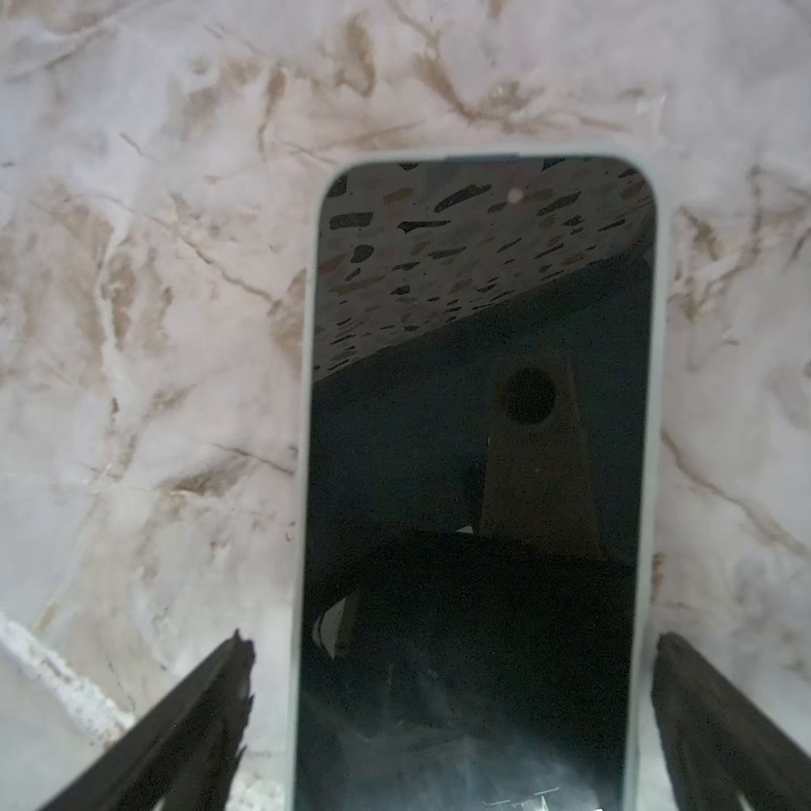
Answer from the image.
the phone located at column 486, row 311 relative to gripper (centimetres; use signs: + is right and down and forward) = 0.9, -5.9, 3.5
